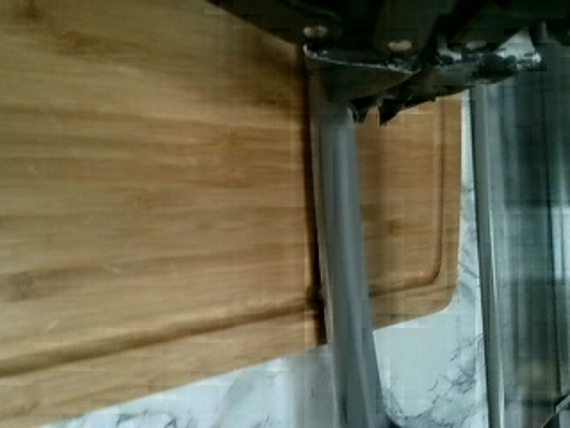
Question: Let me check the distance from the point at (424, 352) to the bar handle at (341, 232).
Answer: About 127 mm.

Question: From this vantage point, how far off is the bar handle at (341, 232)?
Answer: About 205 mm.

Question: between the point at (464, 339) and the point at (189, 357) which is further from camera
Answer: The point at (464, 339).

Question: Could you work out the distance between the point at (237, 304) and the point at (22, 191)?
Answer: About 80 mm.

